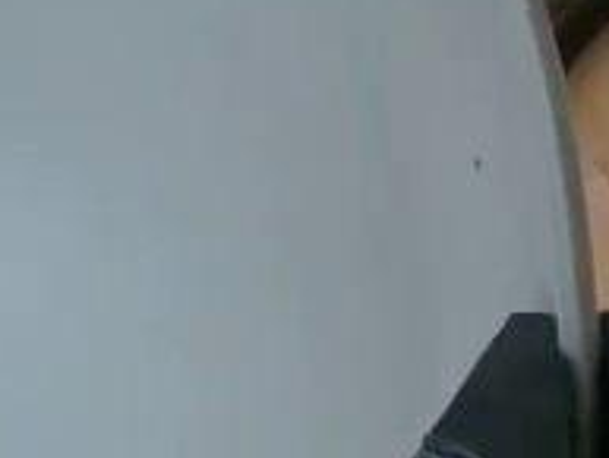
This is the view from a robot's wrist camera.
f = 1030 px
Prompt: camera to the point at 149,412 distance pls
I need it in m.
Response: 0.166 meters

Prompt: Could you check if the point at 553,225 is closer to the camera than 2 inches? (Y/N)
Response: N

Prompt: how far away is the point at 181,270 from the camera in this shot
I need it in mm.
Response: 157 millimeters

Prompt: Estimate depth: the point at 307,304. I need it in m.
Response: 0.139 meters

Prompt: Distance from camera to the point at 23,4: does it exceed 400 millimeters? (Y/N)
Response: N

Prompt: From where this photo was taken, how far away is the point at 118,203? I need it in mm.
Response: 166 millimeters

